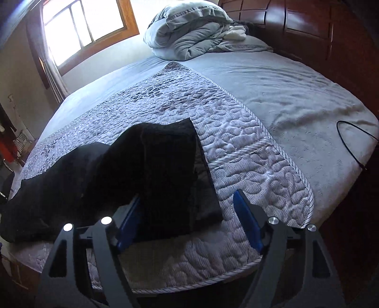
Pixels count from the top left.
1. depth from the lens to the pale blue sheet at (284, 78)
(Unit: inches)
14.8 inches.
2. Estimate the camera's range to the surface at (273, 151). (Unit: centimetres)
21.5 centimetres.
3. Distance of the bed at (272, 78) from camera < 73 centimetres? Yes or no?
Yes.
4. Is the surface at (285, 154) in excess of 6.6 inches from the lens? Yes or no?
Yes.
